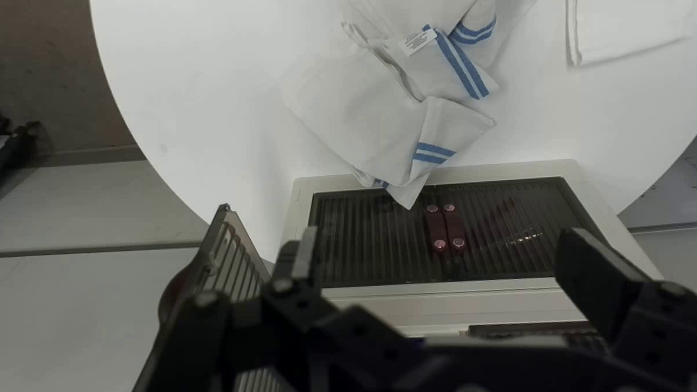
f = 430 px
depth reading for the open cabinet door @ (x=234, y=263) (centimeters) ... 38.4
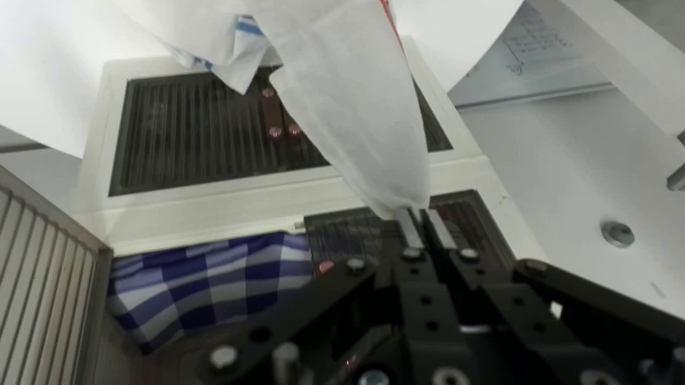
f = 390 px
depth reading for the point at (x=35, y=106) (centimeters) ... 59.0
